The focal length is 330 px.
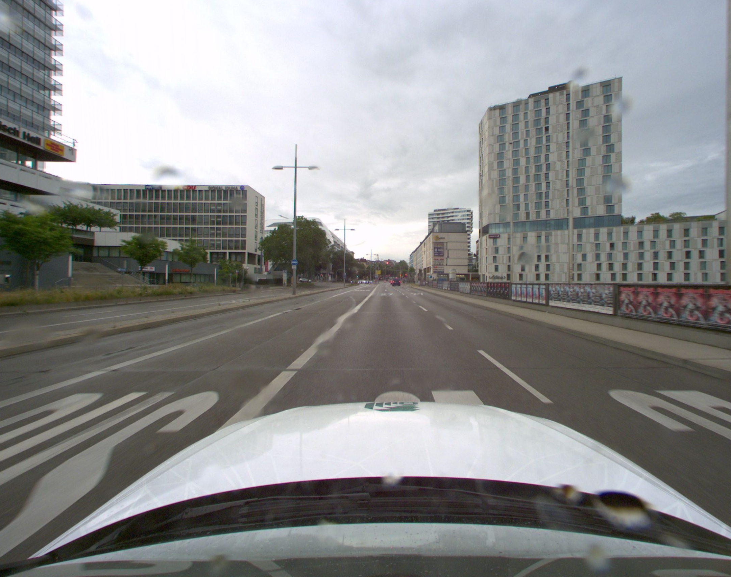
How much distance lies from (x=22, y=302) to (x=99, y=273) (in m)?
41.9

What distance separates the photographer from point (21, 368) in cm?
646

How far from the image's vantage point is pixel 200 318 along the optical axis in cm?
1469

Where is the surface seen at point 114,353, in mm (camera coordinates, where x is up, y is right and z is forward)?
(-1408, -5463, 7650)

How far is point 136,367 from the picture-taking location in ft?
21.0

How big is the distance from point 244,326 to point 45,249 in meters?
19.9

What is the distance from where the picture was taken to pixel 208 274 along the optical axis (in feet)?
244

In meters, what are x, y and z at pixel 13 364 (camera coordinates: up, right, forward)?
(-1.42, -6.67, 6.79)

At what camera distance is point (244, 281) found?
3222 inches

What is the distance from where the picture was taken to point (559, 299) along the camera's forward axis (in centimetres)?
1204

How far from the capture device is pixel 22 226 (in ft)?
70.8

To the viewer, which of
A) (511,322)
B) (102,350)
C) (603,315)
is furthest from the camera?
(511,322)

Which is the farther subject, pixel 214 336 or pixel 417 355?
pixel 214 336

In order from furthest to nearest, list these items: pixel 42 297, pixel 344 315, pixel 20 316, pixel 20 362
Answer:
pixel 42 297
pixel 20 316
pixel 344 315
pixel 20 362

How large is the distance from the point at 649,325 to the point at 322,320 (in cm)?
1022

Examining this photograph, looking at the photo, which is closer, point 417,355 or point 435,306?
point 417,355

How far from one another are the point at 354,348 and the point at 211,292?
118 ft

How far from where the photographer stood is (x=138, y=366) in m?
6.48

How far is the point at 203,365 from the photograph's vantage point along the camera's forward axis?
20.9 ft

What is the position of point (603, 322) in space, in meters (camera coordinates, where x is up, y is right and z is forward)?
(-1.04, 7.29, 9.56)

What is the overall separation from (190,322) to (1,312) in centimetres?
1346

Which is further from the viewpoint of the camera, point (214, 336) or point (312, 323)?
point (312, 323)

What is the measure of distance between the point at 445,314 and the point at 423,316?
1081 mm
